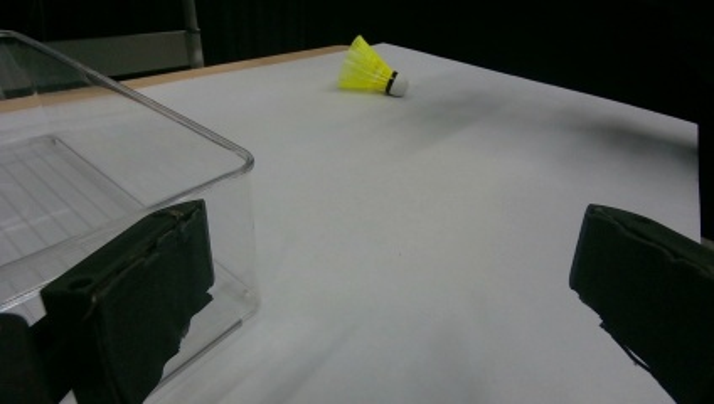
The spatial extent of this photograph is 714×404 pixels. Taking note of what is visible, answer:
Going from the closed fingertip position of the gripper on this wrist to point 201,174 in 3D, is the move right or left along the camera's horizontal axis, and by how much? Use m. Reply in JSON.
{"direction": "left", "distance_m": 0.077}

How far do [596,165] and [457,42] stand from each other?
42.3 cm

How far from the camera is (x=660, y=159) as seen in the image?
37.4 cm

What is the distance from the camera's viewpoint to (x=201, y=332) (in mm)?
149

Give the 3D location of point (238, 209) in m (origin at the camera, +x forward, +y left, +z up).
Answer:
(0.130, 0.042, -0.003)

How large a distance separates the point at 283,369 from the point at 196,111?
0.285 m

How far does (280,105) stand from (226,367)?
11.65 inches

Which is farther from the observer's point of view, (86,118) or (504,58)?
(504,58)

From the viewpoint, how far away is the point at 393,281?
7.75 inches

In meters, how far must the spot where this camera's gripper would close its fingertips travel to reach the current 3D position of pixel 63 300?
0.081

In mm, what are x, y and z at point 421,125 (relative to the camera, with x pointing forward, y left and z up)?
(383, -68, 81)

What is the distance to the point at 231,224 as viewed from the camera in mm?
130

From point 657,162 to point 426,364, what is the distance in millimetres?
358

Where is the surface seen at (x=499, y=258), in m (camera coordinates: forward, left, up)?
(0.222, -0.086, -0.034)

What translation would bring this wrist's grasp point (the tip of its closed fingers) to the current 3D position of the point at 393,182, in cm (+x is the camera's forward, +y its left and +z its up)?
(16.8, -1.8, 2.3)

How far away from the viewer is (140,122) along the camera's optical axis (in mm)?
176

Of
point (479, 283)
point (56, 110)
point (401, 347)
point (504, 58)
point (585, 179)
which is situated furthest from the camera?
point (504, 58)

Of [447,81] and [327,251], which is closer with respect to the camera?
[327,251]

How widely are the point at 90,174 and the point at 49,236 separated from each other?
0.067 metres

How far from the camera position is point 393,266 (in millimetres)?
206

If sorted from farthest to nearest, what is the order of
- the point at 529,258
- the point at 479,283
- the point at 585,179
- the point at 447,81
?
1. the point at 447,81
2. the point at 585,179
3. the point at 529,258
4. the point at 479,283

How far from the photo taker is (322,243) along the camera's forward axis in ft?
0.713

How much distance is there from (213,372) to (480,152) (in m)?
0.286

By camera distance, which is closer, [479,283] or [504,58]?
[479,283]

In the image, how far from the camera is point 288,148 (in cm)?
31.0

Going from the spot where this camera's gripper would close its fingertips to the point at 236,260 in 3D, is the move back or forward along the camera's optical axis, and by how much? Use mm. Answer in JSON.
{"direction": "forward", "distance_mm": 29}

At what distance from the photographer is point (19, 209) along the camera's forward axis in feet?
0.702
